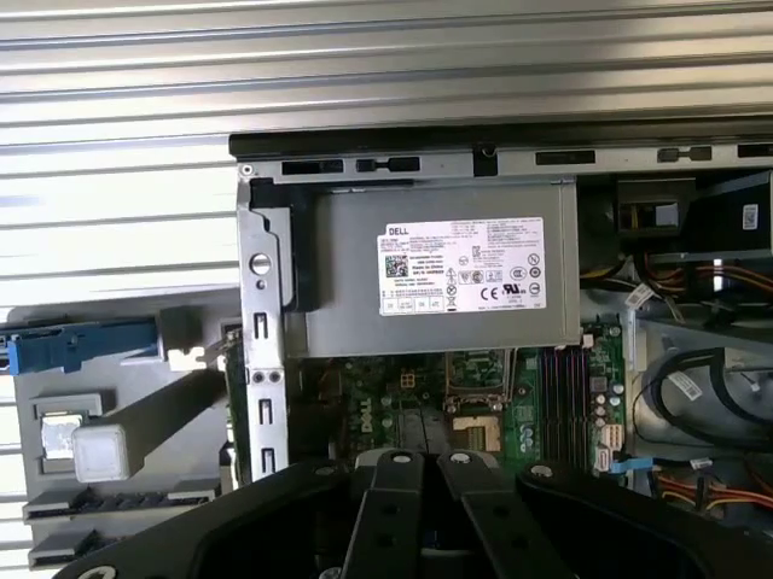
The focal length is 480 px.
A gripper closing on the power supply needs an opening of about three inches.
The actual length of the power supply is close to five inches.
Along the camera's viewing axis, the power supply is nine inches out.
